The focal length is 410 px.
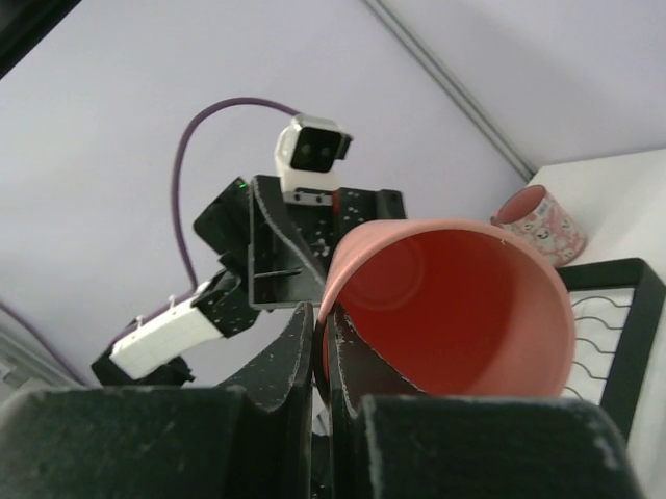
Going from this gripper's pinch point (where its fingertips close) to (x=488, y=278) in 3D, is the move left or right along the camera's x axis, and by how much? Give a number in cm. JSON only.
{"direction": "right", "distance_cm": 6.7}

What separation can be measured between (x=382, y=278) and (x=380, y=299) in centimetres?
1.2

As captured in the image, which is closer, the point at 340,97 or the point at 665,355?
the point at 665,355

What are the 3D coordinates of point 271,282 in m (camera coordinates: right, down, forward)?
(-0.046, 0.022, 0.301)

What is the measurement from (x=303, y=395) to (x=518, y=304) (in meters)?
0.11

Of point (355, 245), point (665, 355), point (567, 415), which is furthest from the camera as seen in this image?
point (665, 355)

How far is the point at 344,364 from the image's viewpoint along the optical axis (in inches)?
3.48

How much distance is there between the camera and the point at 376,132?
2.985 ft

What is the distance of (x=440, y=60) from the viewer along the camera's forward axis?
89.6 cm

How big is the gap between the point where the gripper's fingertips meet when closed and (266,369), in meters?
0.07

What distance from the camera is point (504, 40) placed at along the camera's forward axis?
730 mm

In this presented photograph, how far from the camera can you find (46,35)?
2.447 ft

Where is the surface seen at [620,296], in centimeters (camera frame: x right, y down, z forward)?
(37.0, 5.6, 51.8)

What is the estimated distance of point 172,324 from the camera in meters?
0.48

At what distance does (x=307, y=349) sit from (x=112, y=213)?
0.82 metres

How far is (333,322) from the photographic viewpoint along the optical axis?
11.9cm

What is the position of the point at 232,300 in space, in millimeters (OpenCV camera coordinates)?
(-104, 50, 423)

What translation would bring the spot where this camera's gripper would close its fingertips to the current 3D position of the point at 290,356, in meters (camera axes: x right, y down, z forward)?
(-0.006, 0.003, -0.056)

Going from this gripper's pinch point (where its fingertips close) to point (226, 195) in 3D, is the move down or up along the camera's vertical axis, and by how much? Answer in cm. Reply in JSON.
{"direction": "up", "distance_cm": 7.4}

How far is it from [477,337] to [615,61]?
664 millimetres

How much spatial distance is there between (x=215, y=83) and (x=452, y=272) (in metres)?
0.78

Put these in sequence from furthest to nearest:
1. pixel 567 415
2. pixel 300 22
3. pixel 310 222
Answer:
pixel 300 22 > pixel 310 222 > pixel 567 415

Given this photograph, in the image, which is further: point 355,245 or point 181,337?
point 181,337

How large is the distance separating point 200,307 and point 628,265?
50.9 centimetres

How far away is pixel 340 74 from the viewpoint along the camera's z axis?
2.881ft

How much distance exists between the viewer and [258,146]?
0.85 metres

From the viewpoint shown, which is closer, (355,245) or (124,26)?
(355,245)
